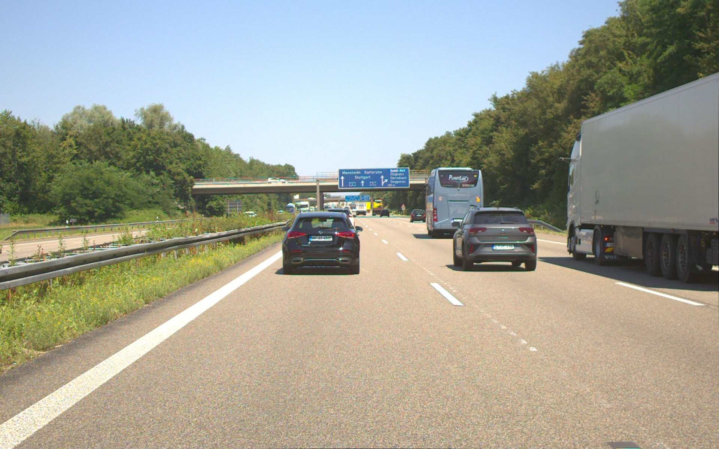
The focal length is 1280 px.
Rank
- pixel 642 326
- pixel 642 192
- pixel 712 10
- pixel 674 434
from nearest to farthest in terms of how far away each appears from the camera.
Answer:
pixel 674 434
pixel 642 326
pixel 642 192
pixel 712 10

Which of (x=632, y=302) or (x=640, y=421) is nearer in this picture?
(x=640, y=421)

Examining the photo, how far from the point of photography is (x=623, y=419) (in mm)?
9385

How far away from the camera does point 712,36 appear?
65.0m

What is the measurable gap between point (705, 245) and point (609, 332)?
10140 millimetres

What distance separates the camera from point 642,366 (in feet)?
40.8

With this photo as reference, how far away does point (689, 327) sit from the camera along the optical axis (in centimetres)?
1660

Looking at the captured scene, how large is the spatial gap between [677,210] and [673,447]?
19371mm

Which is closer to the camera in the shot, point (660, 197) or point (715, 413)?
point (715, 413)

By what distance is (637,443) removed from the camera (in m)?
8.44

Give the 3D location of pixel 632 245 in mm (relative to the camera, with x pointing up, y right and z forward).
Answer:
(-647, 6976, 32492)

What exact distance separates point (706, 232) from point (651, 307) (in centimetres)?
571

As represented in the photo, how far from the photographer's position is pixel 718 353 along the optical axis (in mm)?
13698

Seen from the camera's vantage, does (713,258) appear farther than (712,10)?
No

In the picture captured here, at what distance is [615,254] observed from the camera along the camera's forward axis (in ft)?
110

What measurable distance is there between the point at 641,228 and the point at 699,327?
14240 millimetres

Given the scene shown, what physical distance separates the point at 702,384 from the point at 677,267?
16474mm

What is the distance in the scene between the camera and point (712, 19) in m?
63.5

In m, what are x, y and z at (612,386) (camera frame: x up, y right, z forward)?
(-1.44, 2.22, 11.14)

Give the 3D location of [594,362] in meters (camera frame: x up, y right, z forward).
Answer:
(-1.41, 2.36, 12.79)

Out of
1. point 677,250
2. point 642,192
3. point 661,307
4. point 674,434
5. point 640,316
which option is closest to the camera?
point 674,434

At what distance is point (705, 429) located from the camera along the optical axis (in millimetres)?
8946

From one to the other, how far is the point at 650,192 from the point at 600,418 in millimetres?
20607
